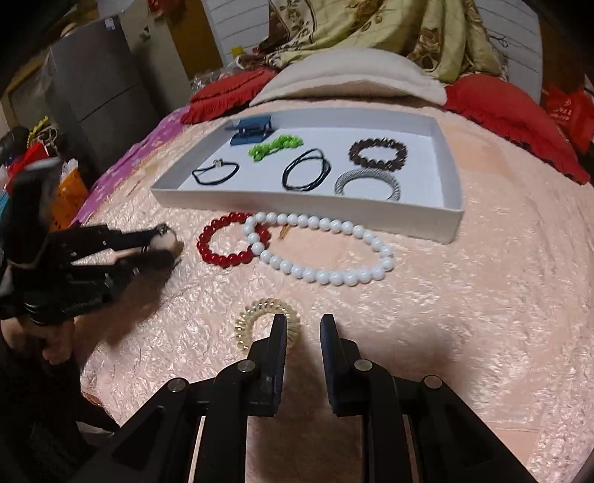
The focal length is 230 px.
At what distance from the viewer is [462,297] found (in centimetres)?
12.5

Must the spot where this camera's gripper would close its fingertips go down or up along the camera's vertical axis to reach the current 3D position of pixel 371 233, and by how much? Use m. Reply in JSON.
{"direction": "up", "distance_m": 0.057}

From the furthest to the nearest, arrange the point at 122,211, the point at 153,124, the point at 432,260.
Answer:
the point at 153,124, the point at 122,211, the point at 432,260

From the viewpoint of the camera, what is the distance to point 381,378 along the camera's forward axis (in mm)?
67

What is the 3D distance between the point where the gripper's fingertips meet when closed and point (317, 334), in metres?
0.014

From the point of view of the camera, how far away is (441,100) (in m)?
0.279

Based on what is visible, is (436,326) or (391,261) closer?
(436,326)

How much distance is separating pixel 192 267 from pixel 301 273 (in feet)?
0.329

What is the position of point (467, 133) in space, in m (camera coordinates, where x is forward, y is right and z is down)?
(0.247, 0.268, -0.203)

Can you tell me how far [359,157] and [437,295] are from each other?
168 mm

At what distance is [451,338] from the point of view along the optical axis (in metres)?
0.112

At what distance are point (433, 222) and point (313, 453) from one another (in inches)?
6.56

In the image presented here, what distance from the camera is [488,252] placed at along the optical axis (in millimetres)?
137

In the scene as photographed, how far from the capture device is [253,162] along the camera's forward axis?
0.275 meters

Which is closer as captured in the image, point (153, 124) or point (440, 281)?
point (440, 281)

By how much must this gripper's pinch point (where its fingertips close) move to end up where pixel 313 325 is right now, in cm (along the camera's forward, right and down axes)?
(0.9, 0.8, 0.4)

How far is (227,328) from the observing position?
0.147 m

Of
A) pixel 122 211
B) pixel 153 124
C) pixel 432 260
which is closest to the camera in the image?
pixel 432 260

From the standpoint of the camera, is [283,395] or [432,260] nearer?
[283,395]

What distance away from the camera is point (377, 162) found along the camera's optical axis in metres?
0.214

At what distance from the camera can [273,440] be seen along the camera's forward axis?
98 mm

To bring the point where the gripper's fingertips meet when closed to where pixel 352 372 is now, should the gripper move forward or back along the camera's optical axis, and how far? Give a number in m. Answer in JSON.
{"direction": "back", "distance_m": 0.056}

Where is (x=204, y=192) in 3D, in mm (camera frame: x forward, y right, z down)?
(208, -95, -68)

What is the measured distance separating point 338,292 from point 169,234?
17.2 centimetres

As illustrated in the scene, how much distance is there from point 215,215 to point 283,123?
8.50 inches

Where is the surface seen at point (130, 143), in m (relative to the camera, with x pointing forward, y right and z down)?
(1.062, -1.120, -0.777)

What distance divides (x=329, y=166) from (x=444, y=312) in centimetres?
18.4
